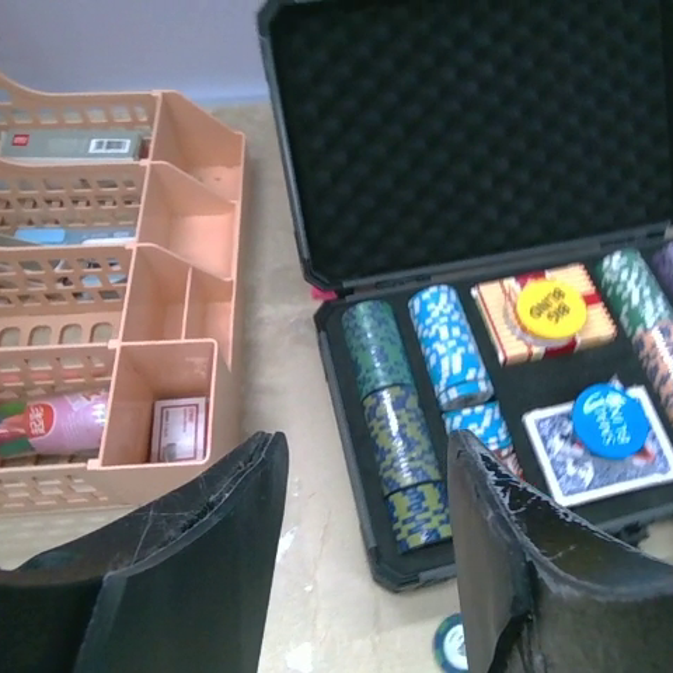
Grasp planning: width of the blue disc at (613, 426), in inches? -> The estimated width of the blue disc at (613, 426) is 2.0 in.
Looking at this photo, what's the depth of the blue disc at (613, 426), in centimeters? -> Seen from the camera, the blue disc at (613, 426) lies at a depth of 38.8 cm.
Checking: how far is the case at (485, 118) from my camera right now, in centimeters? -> Relative to the camera, the case at (485, 118) sits at a depth of 47.4 cm.
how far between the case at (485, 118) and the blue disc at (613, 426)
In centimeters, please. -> The vector from the case at (485, 118) to the blue disc at (613, 426) has a length of 25.6 cm.
